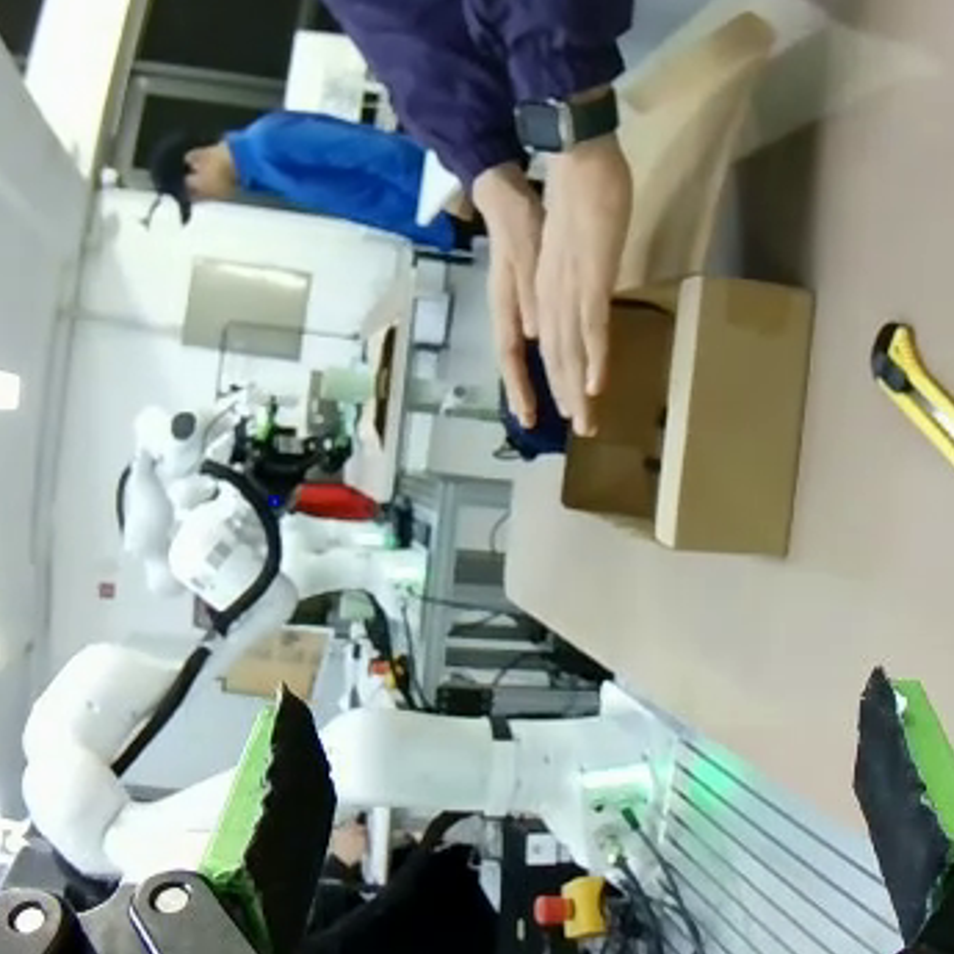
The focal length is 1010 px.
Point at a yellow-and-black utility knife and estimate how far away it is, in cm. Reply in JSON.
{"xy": [900, 374], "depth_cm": 54.9}
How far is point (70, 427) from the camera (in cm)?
571.8
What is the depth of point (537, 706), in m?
2.522
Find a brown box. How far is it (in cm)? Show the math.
Location: (692, 457)
Edges: (671, 545), (706, 276)
Span in the image = √((706 − 671)² + (545 − 276)²) = 271 px
True span ≈ 17.4 cm
Depth = focal length × true span / span in the image = 1010 × 17.4 / 271 = 64.8 cm
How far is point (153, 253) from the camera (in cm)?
595.9
